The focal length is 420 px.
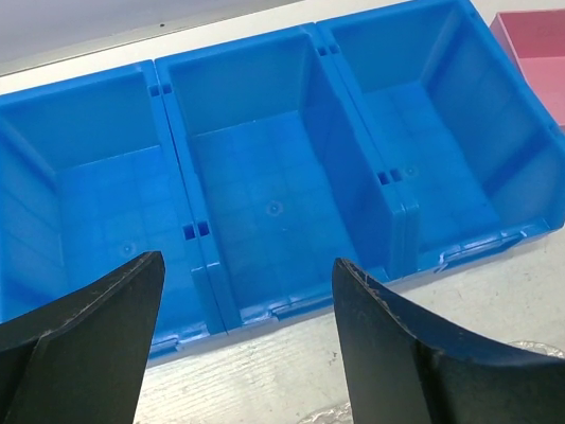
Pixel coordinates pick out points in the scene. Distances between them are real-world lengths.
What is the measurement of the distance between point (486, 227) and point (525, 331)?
103 mm

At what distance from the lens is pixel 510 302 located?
400mm

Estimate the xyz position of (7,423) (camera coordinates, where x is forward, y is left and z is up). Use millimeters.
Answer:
(59, 41, -32)

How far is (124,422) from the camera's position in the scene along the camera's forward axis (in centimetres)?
10.9

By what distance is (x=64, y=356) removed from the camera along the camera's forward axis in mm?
75

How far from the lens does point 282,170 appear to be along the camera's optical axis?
44.7 centimetres

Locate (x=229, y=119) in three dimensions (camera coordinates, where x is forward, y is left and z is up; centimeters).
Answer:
(45.3, 5.8, 10.1)

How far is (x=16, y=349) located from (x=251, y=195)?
374 millimetres

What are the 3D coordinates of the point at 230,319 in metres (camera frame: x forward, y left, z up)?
(0.320, 0.040, -0.083)

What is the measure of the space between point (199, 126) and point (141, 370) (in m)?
0.36

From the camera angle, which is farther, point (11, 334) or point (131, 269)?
point (131, 269)

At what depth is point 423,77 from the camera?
0.49 metres

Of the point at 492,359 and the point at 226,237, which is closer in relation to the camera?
the point at 492,359

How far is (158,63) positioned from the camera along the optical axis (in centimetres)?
36.3

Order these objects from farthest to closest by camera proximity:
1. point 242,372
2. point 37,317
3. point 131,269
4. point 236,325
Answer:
point 242,372
point 236,325
point 131,269
point 37,317

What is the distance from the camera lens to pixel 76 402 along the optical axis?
3.16 inches

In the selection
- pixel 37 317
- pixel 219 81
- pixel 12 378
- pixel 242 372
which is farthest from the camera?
pixel 219 81

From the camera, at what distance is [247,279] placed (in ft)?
1.30

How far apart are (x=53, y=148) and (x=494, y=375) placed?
1.469ft

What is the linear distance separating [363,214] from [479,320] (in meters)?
0.15

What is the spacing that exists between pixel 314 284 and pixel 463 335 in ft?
1.04

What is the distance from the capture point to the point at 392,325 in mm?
86
